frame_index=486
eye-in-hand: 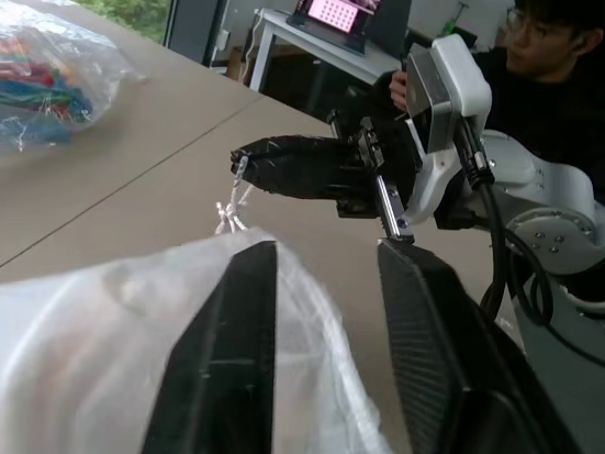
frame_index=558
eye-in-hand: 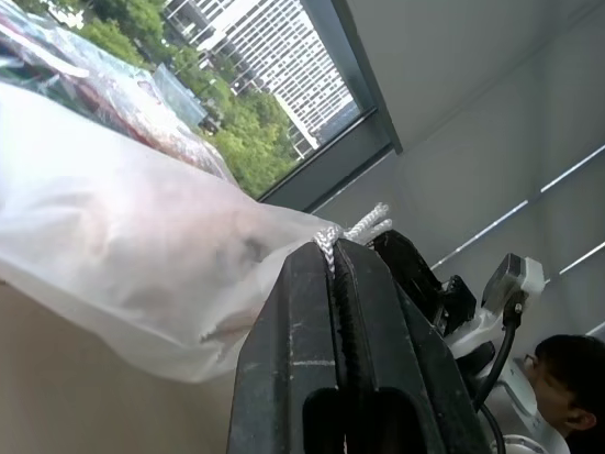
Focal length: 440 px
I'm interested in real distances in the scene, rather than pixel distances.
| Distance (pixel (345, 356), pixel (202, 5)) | 52.3 inches. |
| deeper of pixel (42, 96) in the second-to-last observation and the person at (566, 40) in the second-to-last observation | The person at (566, 40) in the second-to-last observation. |
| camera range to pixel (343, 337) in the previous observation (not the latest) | 11.5 inches. |
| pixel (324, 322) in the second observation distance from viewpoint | 2.7 inches. |
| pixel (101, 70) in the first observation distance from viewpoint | 16.9 inches. |
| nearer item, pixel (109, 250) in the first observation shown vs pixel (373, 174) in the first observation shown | Pixel (373, 174) in the first observation shown. |
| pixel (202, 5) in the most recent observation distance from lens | 47.1 inches. |
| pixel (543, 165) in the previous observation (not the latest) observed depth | 10.8 inches. |
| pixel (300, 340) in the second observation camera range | 2.6 inches. |
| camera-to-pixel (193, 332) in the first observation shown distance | 2.7 inches. |
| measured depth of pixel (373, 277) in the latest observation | 3.1 inches. |
